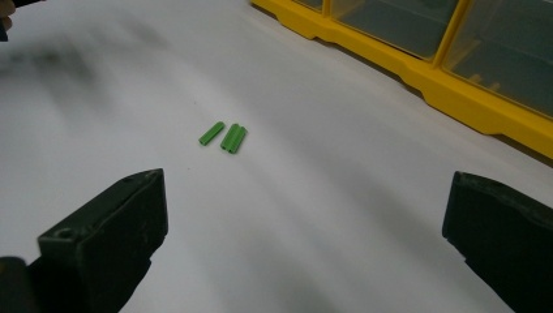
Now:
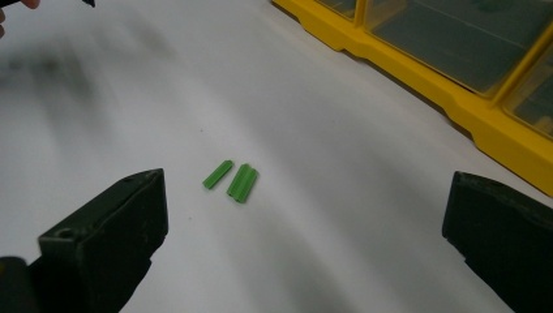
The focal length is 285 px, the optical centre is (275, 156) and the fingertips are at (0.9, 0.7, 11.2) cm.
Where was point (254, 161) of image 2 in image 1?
[242, 122]
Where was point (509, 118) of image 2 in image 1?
[448, 75]
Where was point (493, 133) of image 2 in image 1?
[437, 88]
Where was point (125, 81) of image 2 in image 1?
[124, 67]
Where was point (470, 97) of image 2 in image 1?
[417, 62]
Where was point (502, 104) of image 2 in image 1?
[441, 65]
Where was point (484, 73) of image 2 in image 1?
[425, 43]
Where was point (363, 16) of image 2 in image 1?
[329, 8]
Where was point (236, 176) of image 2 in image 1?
[228, 134]
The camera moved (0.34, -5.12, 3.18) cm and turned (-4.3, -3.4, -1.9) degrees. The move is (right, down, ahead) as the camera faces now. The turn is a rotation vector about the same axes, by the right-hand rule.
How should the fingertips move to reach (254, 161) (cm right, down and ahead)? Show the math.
Match in image 1: (242, 122)
Lens distortion: small
With the camera's turn undone = (242, 122) rotated by (4.3, 3.4, 1.9) degrees = (260, 99)
Disparity in y = 99 - 161 = -62 px
Pixels from centre = 99 - 156 = -57 px
Depth = (focal length * move down - pixels from centre * move ahead) / disparity = (285 * (-5.12) - (-57) * 3.18) / (-62) = (-1459.2 - (-181.26)) / (-62) = -1277.94 / (-62) = 20.6 cm
Right of the camera = (x - centre x) * depth / focal length = (254 - 275) * 20.6 / 285 = -1.5 cm
Down from the camera = (y - centre y) * depth / focal length = (161 - 156) * 20.6 / 285 = 0.4 cm
Offset = (right, down, depth) - fingertips = (-1.5, 0.4, 20.6) - (0.9, 0.7, 11.2) = (-2.4, -0.3, 9.4) cm
Between the fingers? no
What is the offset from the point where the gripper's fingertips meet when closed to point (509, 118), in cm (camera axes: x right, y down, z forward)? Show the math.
Match in image 1: (448, 75)
Lens distortion: small
With the camera's turn undone = (448, 75) rotated by (4.3, 3.4, 1.9) degrees = (480, 54)
Disparity in y = 54 - 118 = -64 px
Pixels from centre = 54 - 156 = -102 px
Depth = (focal length * move down - pixels from centre * move ahead) / disparity = (285 * (-5.12) - (-102) * 3.18) / (-64) = (-1459.2 - (-324.36)) / (-64) = -1134.84 / (-64) = 17.7 cm
Right of the camera ~ 14.7 cm
Down from the camera ~ -2.4 cm
Offset = (right, down, depth) - fingertips = (14.7, -2.4, 17.7) - (0.9, 0.7, 11.2) = (13.8, -3.1, 6.5) cm
Between the fingers? no
